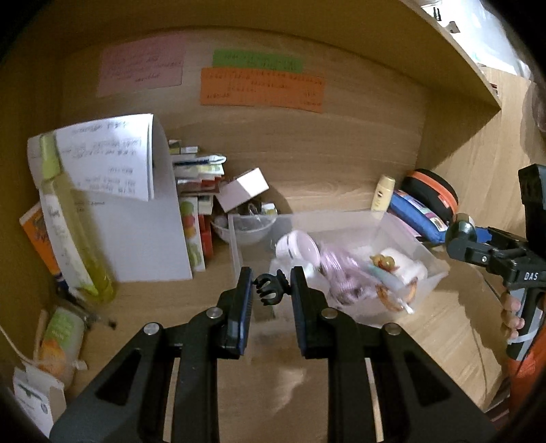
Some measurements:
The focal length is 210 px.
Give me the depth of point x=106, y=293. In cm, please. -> 19.7
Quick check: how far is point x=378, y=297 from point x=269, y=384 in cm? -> 13.2
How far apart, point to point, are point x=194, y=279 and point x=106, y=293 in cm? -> 12.9
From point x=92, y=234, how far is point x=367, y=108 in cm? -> 50.7
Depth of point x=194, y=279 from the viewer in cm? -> 26.4
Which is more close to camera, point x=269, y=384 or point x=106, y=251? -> point x=269, y=384
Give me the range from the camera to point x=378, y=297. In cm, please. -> 16.2
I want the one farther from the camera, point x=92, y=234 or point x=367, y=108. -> point x=367, y=108
